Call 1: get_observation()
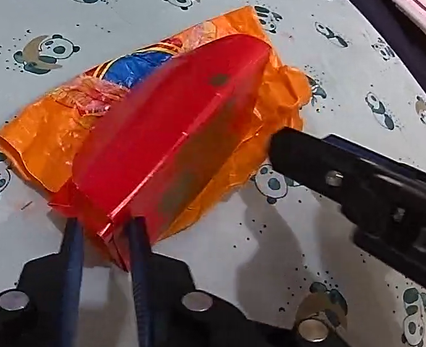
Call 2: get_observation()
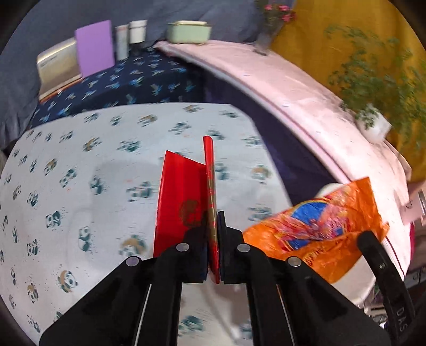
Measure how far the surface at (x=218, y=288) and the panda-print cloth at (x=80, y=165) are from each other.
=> That's roughly 274 mm.
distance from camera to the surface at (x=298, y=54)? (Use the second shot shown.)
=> It's roughly 729 mm from the lens.
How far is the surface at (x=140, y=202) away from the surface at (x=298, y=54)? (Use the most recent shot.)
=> Best guess: 1140 mm.
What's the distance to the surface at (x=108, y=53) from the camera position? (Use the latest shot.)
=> I'd say 452 mm.
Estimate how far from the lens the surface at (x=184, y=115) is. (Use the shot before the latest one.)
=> The depth is 124 mm.
